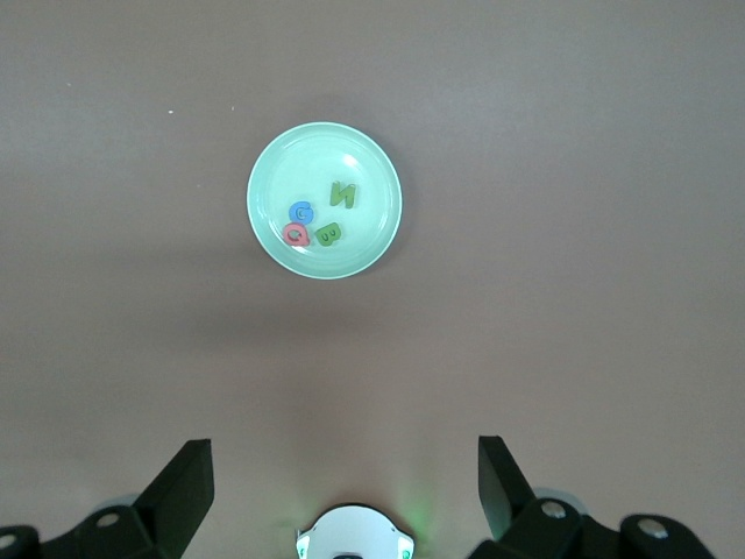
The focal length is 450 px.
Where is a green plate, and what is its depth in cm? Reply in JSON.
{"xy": [324, 186], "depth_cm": 58.7}
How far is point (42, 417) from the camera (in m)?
0.696
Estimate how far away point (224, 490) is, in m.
0.714
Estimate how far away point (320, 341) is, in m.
0.644
